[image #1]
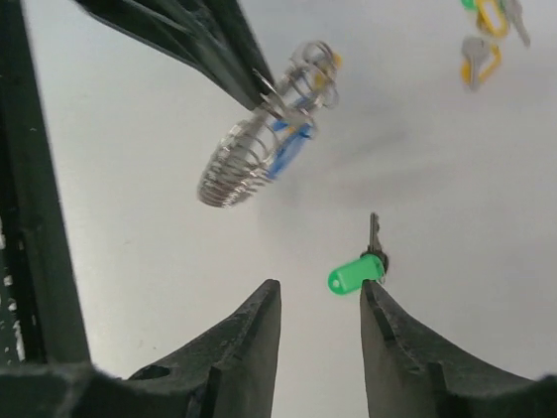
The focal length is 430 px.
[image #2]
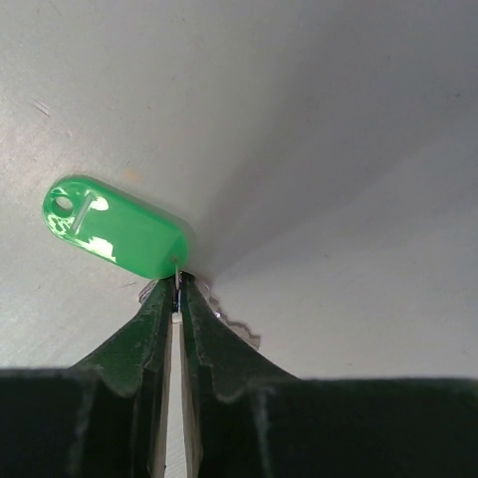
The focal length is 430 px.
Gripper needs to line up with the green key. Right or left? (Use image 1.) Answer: Right.
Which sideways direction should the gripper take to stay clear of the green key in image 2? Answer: Right.
